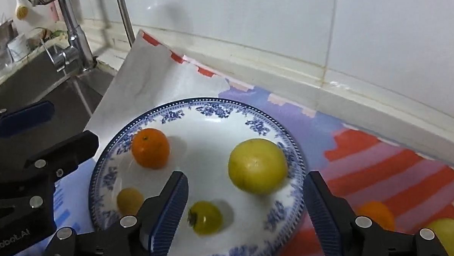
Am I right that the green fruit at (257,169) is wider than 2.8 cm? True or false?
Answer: true
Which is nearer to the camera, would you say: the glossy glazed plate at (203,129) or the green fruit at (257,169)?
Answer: the green fruit
